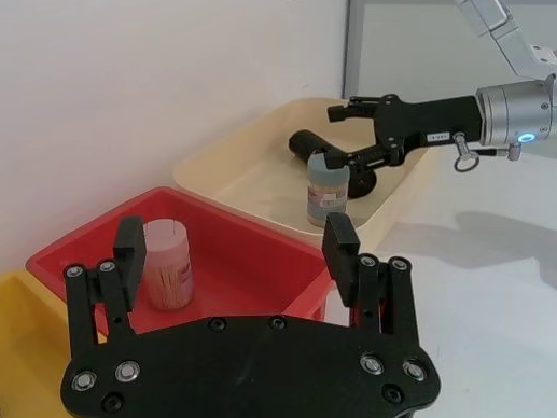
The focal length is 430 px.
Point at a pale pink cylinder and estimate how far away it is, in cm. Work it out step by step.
Position in the image: (168, 278)
Endpoints: (168, 219), (168, 309)
Apparent size = 309 - 219 = 90 px
Real size ≈ 9.1 cm
Distance = focal length · real size / apparent size = 430 · 9.1 / 90 = 43.5 cm
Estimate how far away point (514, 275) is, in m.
0.49
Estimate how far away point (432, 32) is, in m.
0.81
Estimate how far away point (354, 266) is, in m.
0.16
